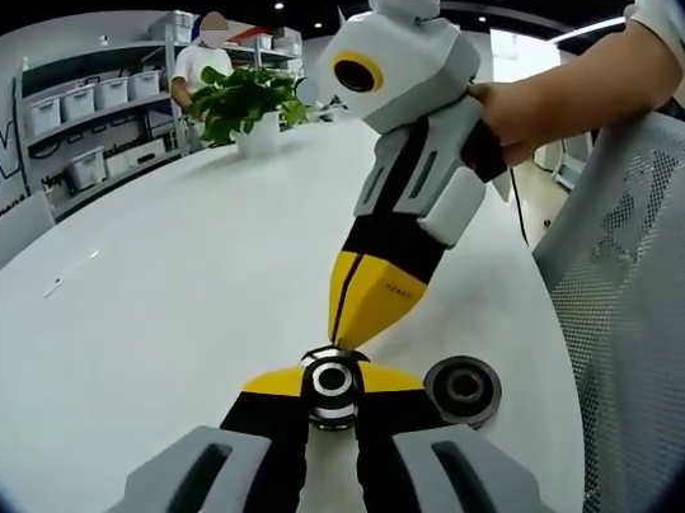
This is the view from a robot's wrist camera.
What's the camera's distance to the spot at pixel (421, 56)? Answer in a sentence.
=> The distance from the camera to the spot at pixel (421, 56) is 3.5 in.
The spot at pixel (193, 267) is how far from the camera? Answer in a sentence.
=> Measured from the camera, the spot at pixel (193, 267) is 9.9 in away.
Tell me how far into the scene the spot at pixel (252, 196) sits, measured from the camera. Answer in a sentence.
=> The depth of the spot at pixel (252, 196) is 16.6 in.
Judging by depth only, is the spot at pixel (333, 71) nearer to the viewer than the spot at pixel (253, 300)? Write 1 for yes and 0 for no.
=> 1
How far off is the spot at pixel (497, 367) from whoever took this picture? Answer in a sentence.
=> As far as I can tell, the spot at pixel (497, 367) is 5.2 in from the camera.
Next, the distance between the spot at pixel (193, 267) and the spot at pixel (252, 196). Answer in a sentence.
=> Measured in 3D, the distance from the spot at pixel (193, 267) to the spot at pixel (252, 196) is 8.0 in.
Depth estimate for the spot at pixel (268, 213), please. Answer in a sentence.
=> Seen from the camera, the spot at pixel (268, 213) lies at a depth of 13.8 in.
